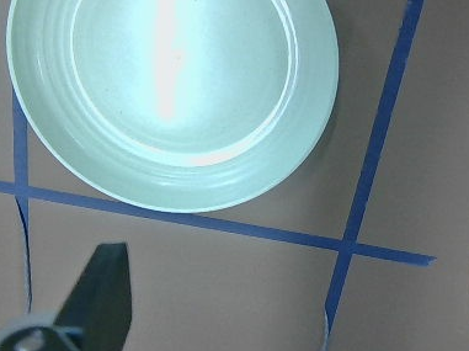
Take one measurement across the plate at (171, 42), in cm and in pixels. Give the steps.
True size ~ 19.5 cm
Opposite edges: (8, 51), (336, 51)
Size in pixels = 336 - 8 = 328 px
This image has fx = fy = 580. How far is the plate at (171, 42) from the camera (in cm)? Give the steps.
Depth = focal length * true size / size in pixels = 580 * 19.5 / 328 = 34.5 cm
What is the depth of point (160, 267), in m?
0.43
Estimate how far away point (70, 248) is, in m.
0.43
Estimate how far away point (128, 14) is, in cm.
35.1
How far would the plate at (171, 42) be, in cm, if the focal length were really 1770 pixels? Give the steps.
Depth = focal length * true size / size in pixels = 1770 * 19.5 / 328 = 105.2 cm
